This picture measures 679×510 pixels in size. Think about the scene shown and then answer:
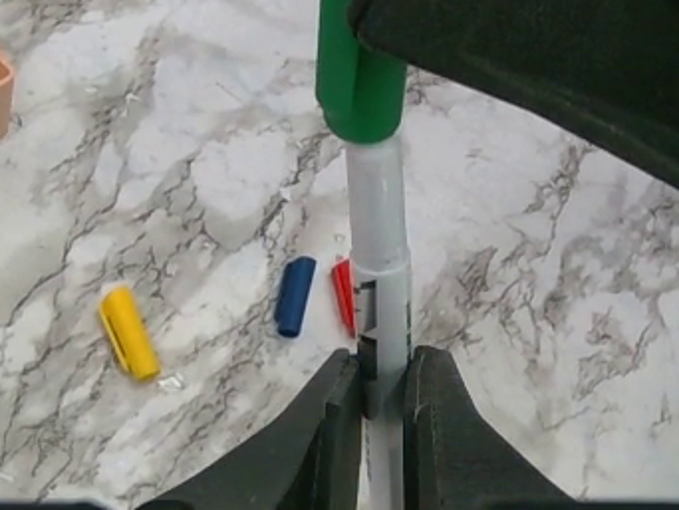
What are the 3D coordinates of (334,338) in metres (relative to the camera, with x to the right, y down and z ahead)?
(-0.002, 0.042, 0.392)

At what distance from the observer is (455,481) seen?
8.3cm

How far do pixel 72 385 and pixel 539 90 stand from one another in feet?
0.925

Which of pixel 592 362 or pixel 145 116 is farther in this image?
pixel 592 362

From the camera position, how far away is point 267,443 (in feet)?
0.322

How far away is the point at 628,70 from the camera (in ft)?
0.332

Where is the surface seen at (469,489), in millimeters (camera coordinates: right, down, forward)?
(14, 24, 80)

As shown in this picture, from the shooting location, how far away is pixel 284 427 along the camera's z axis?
0.104 meters

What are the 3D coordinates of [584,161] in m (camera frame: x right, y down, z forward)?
(0.171, -0.065, 0.530)

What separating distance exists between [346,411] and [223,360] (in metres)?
0.256

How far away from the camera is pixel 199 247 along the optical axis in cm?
38.7

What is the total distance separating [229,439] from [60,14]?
23.3 cm

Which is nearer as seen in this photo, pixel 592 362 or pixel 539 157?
pixel 592 362

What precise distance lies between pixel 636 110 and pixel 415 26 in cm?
3.9

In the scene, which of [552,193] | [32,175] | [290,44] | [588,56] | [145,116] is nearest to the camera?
[588,56]

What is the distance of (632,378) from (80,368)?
0.312 m

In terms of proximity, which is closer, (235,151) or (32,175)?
(32,175)

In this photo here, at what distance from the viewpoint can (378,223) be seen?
115 millimetres

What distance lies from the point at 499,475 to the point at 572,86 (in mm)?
51

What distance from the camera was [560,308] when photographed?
1.511ft

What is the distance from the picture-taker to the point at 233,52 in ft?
1.474

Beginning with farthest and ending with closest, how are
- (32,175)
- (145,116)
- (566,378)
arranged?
(566,378) > (145,116) > (32,175)

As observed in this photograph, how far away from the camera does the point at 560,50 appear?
9.6 cm
